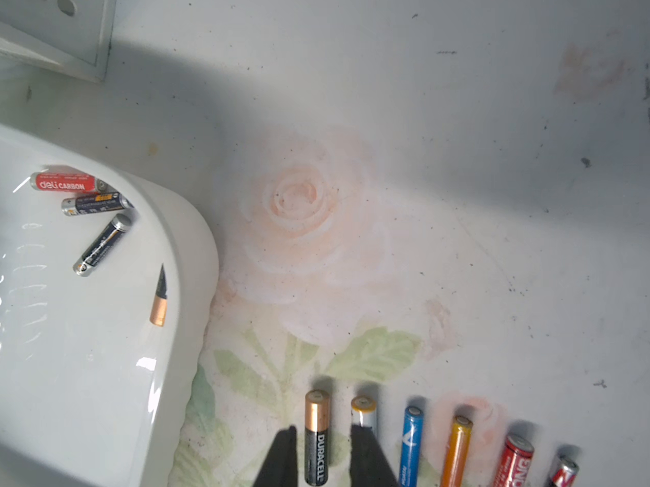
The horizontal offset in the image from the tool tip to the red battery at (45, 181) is 0.157 m left.
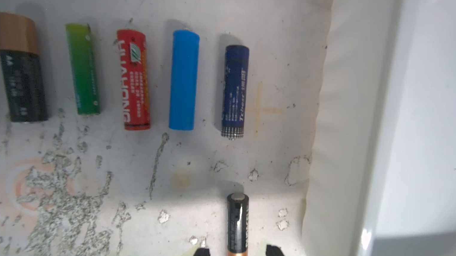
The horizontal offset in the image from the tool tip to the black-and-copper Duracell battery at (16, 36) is 0.105 m left.
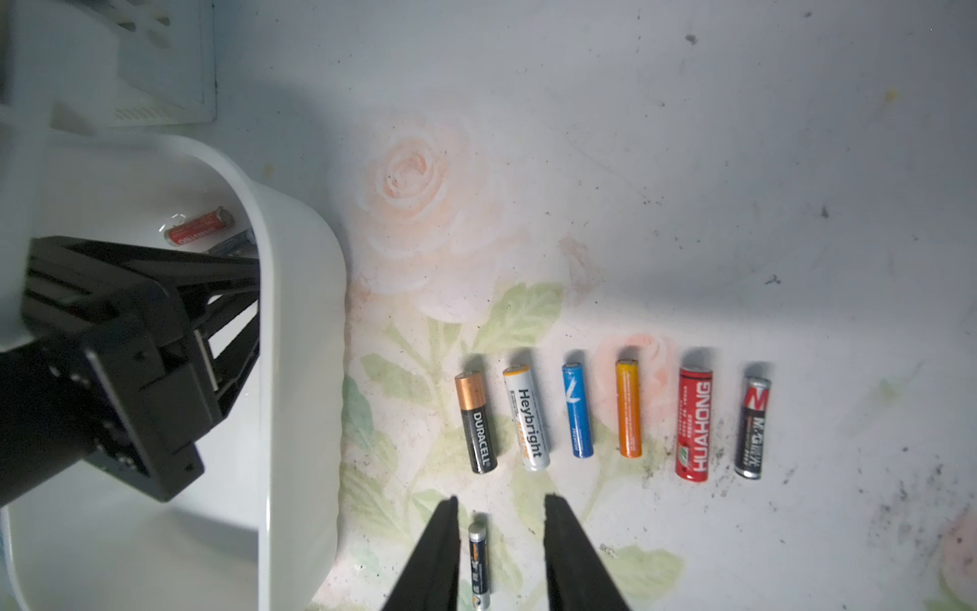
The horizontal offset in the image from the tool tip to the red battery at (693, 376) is 0.089 m right.
